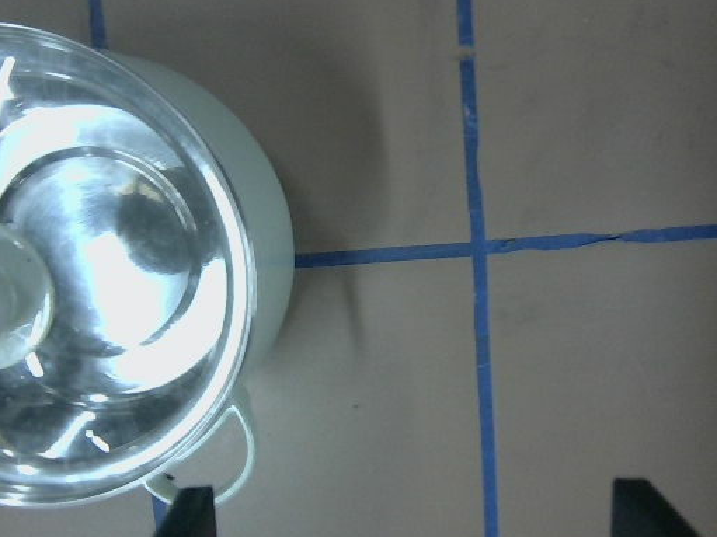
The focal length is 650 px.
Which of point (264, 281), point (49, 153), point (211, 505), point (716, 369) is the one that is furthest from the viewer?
point (716, 369)

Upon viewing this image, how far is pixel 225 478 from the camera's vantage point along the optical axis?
1.579 ft

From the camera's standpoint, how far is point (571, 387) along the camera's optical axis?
45.8 centimetres

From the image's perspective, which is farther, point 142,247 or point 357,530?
point 357,530

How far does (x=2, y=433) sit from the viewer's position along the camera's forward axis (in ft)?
1.208

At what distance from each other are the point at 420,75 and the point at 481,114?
0.048 metres

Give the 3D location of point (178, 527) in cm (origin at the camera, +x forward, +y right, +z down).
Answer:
(12.6, -3.4, 5.0)

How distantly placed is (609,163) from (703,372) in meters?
0.163

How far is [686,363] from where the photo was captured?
0.452m

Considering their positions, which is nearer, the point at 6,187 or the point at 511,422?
the point at 6,187

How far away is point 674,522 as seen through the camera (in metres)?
0.123

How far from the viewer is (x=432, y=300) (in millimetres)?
450

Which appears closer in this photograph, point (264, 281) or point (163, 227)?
point (264, 281)

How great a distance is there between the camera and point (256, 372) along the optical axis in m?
0.466

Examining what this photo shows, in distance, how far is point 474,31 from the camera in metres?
0.417

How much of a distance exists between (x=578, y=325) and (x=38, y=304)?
0.337m

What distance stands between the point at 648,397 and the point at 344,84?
30.4cm

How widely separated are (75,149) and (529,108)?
0.949ft

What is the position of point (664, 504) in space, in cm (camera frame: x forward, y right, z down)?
(13.1, 6.2, 4.8)

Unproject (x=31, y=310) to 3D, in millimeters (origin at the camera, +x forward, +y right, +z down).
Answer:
(283, -142, 18)

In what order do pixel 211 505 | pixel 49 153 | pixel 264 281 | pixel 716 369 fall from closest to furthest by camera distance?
pixel 211 505, pixel 264 281, pixel 49 153, pixel 716 369

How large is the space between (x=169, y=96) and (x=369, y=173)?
0.159 m

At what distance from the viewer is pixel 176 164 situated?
396mm
